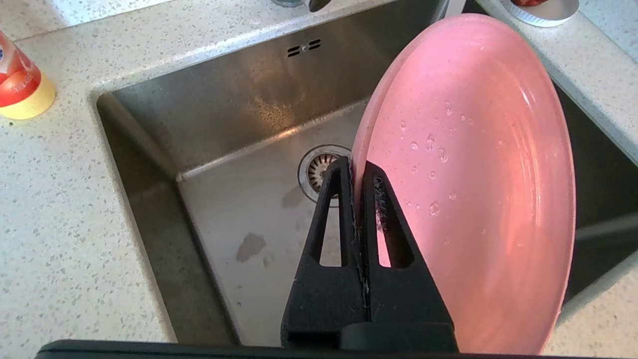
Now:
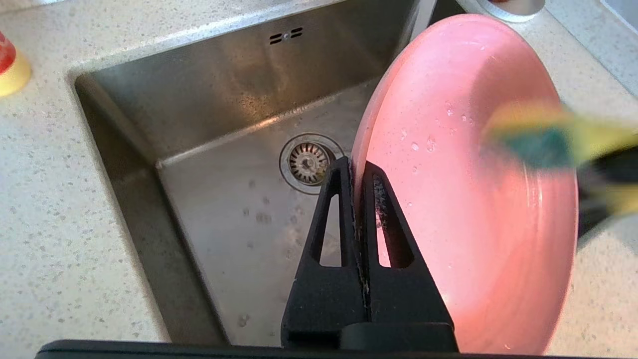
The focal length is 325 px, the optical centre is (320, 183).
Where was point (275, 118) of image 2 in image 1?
[294, 129]
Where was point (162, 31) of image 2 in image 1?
[181, 49]
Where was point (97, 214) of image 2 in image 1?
[115, 236]
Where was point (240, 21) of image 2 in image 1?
[258, 35]
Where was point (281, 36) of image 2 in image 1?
[299, 48]
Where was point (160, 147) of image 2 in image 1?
[180, 161]
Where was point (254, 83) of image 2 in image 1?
[273, 95]
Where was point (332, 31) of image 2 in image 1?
[351, 42]
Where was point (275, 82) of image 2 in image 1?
[293, 93]
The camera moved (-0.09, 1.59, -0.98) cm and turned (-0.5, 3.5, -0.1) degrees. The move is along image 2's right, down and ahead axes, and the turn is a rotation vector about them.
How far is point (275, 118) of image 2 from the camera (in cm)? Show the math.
Same point in image 1: (294, 129)
Lens distortion: small
Without the rotation = (294, 129) rotated by (0.5, -3.5, 0.1) degrees = (274, 126)
Parallax in y = 126 − 118 = 8 px, too small to triangulate
Depth ≈ 59.2 cm
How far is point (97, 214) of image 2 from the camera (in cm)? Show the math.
Same point in image 1: (115, 236)
Lens distortion: small
Without the rotation = (115, 236) rotated by (0.5, -3.5, 0.1) degrees = (86, 235)
Parallax in y = 235 − 214 = 21 px
Pixels from centre = 235 − 183 = 52 px
Depth = (focal length × move down − pixels from centre × move ahead) ÷ parallax = (325 × 1.59 − 52 × (-0.98)) ÷ 21 = (516.75 − (-50.96)) ÷ 21 = 567.71 ÷ 21 = 27.0 cm
